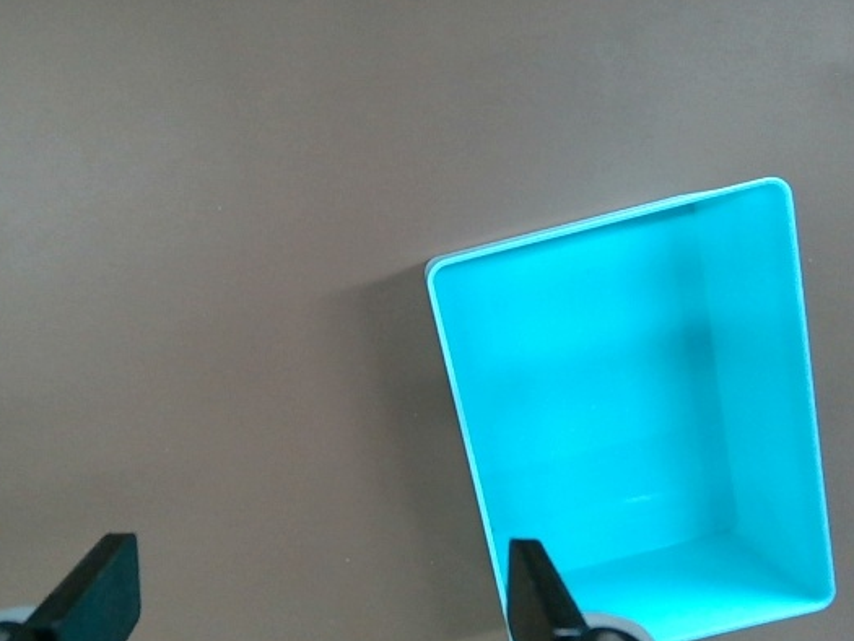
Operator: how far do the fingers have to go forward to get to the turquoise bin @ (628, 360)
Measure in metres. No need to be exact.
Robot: 0.36 m
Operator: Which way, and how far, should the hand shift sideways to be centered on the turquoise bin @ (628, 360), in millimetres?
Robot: 231 mm to the right
